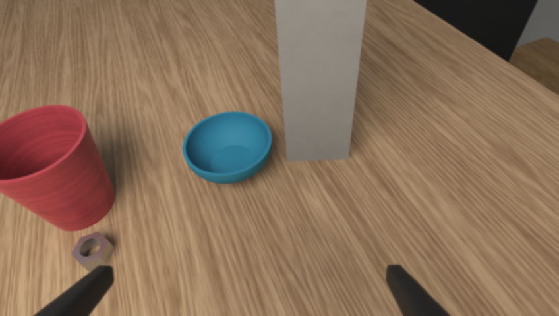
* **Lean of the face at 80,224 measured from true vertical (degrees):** 8
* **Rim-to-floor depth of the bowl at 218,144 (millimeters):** 28
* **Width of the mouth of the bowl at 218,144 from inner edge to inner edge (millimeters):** 78
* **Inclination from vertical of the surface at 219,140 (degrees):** 50
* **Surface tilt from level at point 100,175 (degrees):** 82
